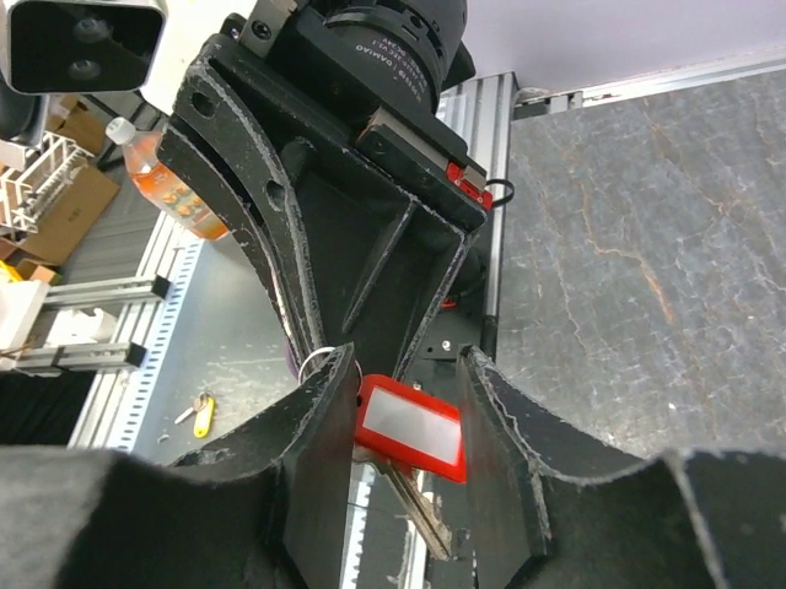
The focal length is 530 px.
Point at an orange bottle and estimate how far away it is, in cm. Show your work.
Position in the image: (161, 187)
Edge pixels: (119, 118), (202, 237)
Size in pixels = √((202 − 119)² + (237 − 118)²) = 145 px
Real size ≈ 18.4 cm
Depth = focal length × real size / size in pixels = 530 × 18.4 / 145 = 67.3 cm
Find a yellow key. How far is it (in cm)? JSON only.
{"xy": [204, 414], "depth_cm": 64.8}
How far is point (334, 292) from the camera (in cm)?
16.3
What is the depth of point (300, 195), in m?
0.165
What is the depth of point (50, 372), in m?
0.789
